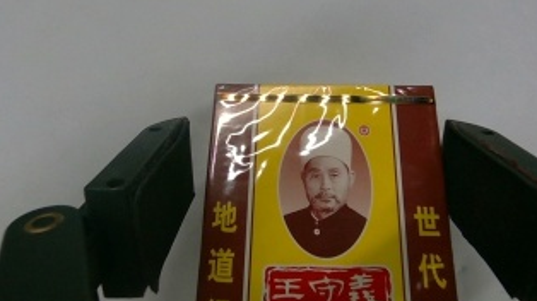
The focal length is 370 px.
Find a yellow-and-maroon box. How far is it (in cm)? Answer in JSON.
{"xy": [327, 253], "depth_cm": 8.4}
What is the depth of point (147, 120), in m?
0.12
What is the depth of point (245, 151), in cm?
9.3
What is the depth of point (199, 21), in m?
0.14
